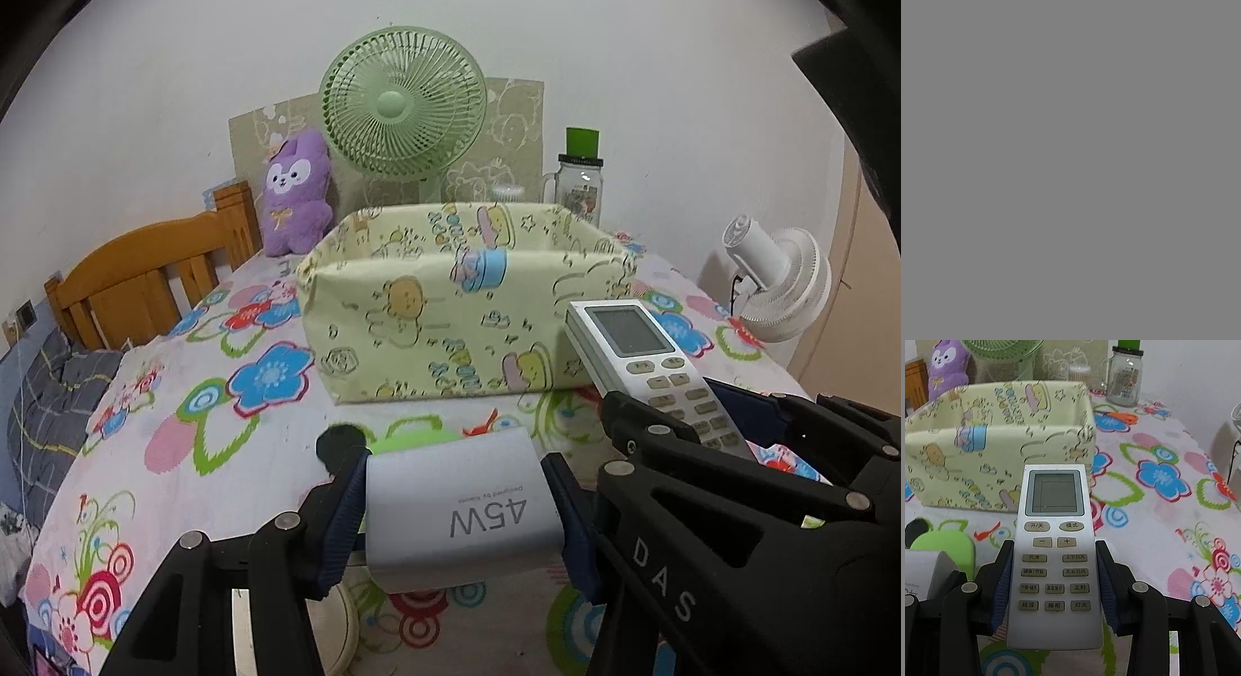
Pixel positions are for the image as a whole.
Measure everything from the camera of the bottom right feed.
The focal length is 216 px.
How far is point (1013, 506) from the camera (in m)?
0.209
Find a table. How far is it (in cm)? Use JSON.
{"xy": [1178, 517], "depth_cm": 21.4}
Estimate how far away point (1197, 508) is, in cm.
22.4
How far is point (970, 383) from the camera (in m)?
0.572
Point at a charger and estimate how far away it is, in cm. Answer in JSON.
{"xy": [906, 584], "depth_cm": 9.2}
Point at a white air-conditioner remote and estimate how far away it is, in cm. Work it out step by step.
Location: (1053, 556)
Endpoints: (1013, 557), (1096, 557)
Size in the image = 1096 - 1013 = 83 px
Actual size ~ 4.2 cm
Depth = focal length * actual size / size in the image = 216 * 4.2 / 83 = 10.9 cm
